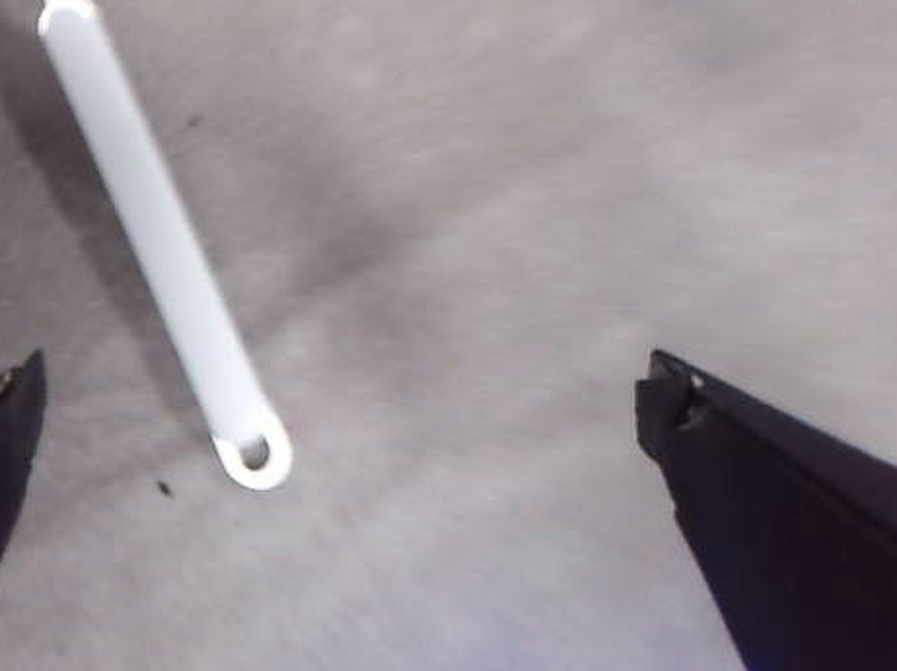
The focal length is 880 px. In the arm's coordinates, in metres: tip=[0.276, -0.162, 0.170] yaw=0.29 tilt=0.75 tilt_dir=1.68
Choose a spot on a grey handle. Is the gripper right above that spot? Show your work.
Grey handle: at (148, 226)
Spot straight below the gripper: (271, 474)
Error right in the image ≈ -0.039 m
Error up in the image ≈ 0.064 m
Image right, in the arm's axes = (cos(yaw), sin(yaw)) = (cos(0.29), sin(0.29)) = (0.958, 0.286)
Image up, in the arm's axes = (-sin(yaw), cos(yaw)) = (-0.286, 0.958)
Move = error right * image right + error up * image up = -0.039 * (0.958, 0.286) + 0.064 * (-0.286, 0.958) = (-0.056, 0.050) m
Target = tip + move = (0.276, -0.162) + (-0.056, 0.050) = (0.220, -0.112) m
Distance to move = sqrt((-0.056)^2 + 0.050^2) = 0.075 m
Lined up (within 0.02 m)? 0.075 >= 0.02, so no
